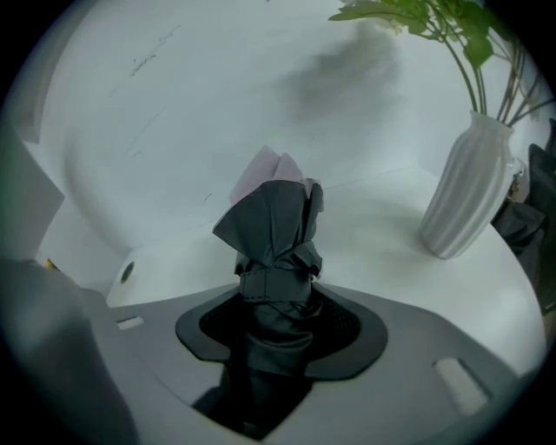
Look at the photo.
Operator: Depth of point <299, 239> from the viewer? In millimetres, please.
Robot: 96 millimetres
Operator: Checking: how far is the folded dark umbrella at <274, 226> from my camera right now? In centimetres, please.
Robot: 9.4 centimetres
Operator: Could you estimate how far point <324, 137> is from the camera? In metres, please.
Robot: 0.152 metres
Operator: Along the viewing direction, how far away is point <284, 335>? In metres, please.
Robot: 0.068 metres
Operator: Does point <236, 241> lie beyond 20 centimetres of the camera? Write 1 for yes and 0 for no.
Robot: 0
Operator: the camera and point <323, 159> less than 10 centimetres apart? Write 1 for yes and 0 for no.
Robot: 0
